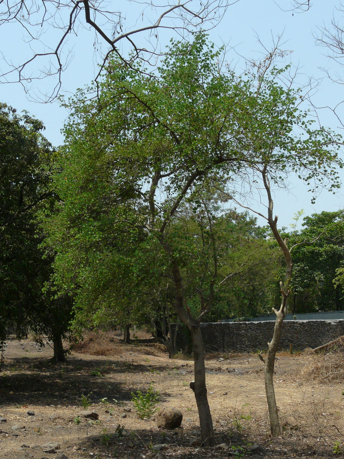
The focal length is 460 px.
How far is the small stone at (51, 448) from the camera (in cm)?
667.0
